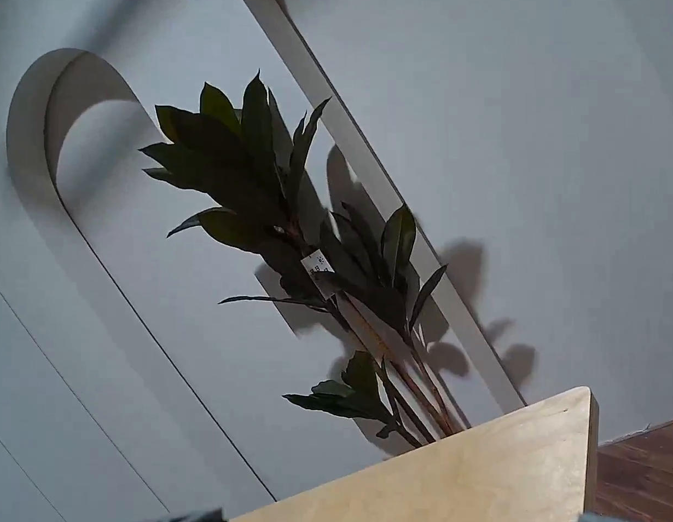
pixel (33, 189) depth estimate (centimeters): 223.9
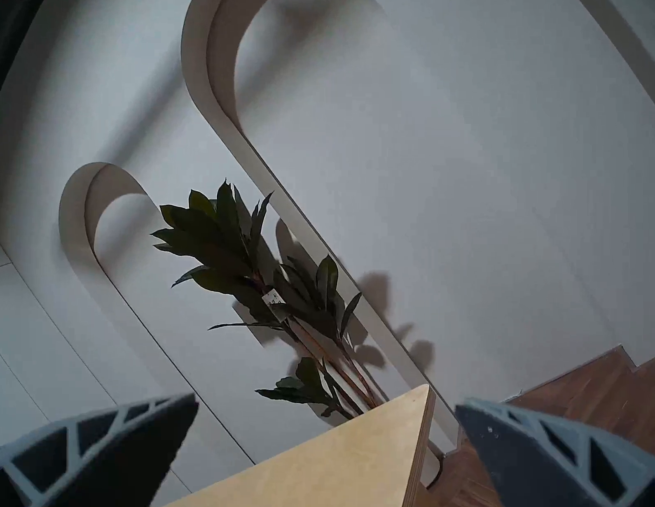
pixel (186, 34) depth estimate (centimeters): 164.7
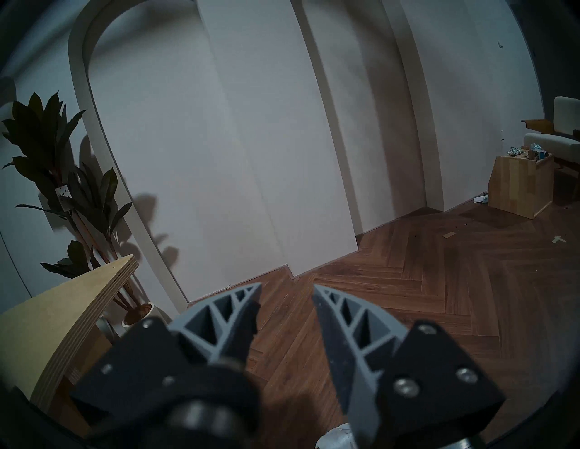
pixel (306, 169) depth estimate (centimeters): 130.4
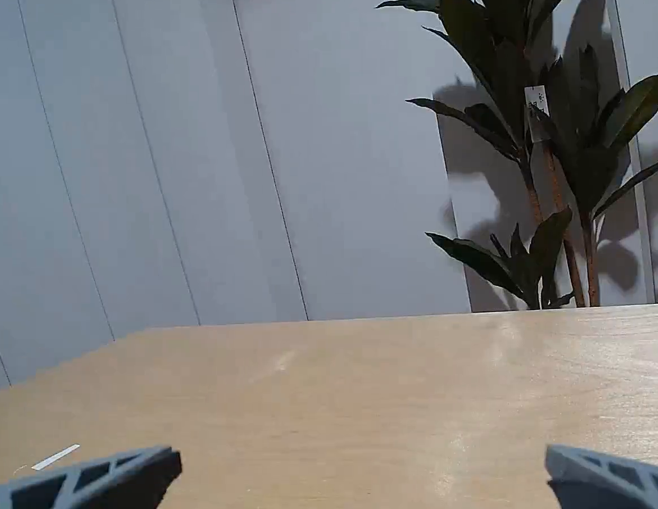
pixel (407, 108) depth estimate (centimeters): 179.6
